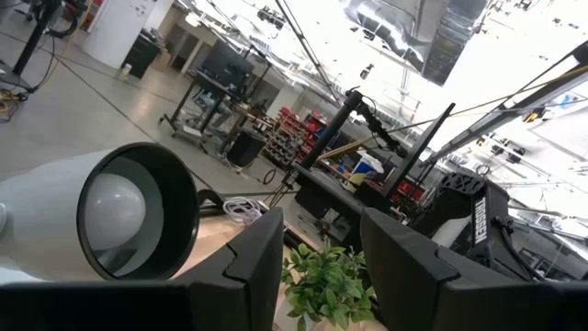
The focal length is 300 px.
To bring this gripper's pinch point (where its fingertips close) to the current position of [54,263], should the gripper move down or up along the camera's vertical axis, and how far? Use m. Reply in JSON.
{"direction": "down", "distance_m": 0.040}

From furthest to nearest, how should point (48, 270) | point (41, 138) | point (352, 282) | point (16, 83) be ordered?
point (16, 83) > point (41, 138) > point (352, 282) > point (48, 270)

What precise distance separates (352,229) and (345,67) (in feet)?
12.88

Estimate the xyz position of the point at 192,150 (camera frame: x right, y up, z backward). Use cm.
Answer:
(-128.0, 22.1, -364.8)

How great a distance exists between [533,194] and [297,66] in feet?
12.64

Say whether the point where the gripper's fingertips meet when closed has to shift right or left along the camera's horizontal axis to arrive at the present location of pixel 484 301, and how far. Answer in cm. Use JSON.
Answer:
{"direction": "right", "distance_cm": 2.0}

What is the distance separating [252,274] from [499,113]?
3444mm

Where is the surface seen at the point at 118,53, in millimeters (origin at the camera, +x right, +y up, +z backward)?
(-2511, 1617, -4161)

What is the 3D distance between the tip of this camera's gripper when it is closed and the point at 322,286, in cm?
35.6

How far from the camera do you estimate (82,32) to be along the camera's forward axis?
156.85 inches

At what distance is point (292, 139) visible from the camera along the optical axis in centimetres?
463.0

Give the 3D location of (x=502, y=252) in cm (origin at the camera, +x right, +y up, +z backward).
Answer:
(24.9, -10.2, -35.7)

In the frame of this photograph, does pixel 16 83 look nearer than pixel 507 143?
Yes

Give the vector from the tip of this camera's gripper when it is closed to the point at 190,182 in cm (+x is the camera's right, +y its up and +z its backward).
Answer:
(-10.9, 0.6, -16.8)

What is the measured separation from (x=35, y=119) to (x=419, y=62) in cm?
387.4

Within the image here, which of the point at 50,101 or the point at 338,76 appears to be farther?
the point at 338,76

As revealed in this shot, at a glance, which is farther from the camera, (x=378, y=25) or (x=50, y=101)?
(x=378, y=25)

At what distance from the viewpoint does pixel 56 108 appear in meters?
2.52

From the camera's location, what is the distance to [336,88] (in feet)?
15.41

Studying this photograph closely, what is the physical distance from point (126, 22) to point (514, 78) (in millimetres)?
4845

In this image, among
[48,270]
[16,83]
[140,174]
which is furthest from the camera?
[16,83]

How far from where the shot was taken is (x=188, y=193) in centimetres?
28.1

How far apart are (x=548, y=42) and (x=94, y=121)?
13.241ft

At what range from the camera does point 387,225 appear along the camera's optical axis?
8.7 cm

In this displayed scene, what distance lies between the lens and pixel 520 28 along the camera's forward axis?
2.50 meters

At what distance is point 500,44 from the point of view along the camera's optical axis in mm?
2780

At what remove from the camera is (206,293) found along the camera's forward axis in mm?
37
